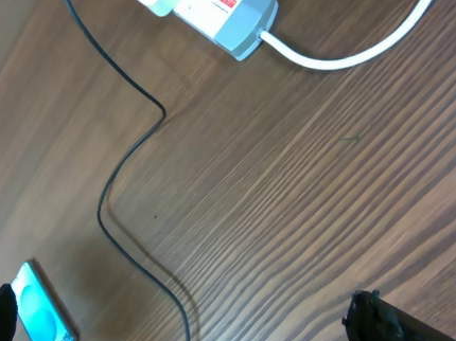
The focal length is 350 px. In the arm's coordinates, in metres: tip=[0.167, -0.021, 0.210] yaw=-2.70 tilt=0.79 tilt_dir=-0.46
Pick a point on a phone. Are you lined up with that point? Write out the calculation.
Phone: pixel (45, 320)
Spot straight below the gripper: (325, 261)
Gap right in the picture: about -0.350 m
Gap up in the picture: about -0.092 m
Picture right, in the arm's axes = (cos(yaw), sin(yaw)) = (cos(-2.70), sin(-2.70)) = (-0.904, -0.427)
Picture up, in the arm's axes = (-sin(yaw), cos(yaw)) = (0.427, -0.904)
Move = gap right * picture right + gap up * picture up = -0.350 * (-0.904, -0.427) + (-0.092) * (0.427, -0.904) = (0.277, 0.233) m
Target = tip + move = (0.167, -0.021) + (0.277, 0.233) = (0.444, 0.212) m
Distance to move = sqrt(0.277^2 + 0.233^2) = 0.362 m
Lined up (within 0.02 m)? 0.362 >= 0.02, so no
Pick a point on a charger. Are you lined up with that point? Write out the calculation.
Charger: pixel (231, 15)
Spot straight below the gripper: (325, 261)
Gap right in the picture: about -0.070 m
Gap up in the picture: about 0.235 m
Picture right, in the arm's axes = (cos(yaw), sin(yaw)) = (cos(-2.70), sin(-2.70)) = (-0.904, -0.427)
Picture up, in the arm's axes = (-sin(yaw), cos(yaw)) = (0.427, -0.904)
Move = gap right * picture right + gap up * picture up = -0.070 * (-0.904, -0.427) + 0.235 * (0.427, -0.904) = (0.164, -0.183) m
Target = tip + move = (0.167, -0.021) + (0.164, -0.183) = (0.331, -0.204) m
Distance to move = sqrt(0.164^2 + (-0.183)^2) = 0.246 m
Lined up (within 0.02 m)? 0.246 >= 0.02, so no
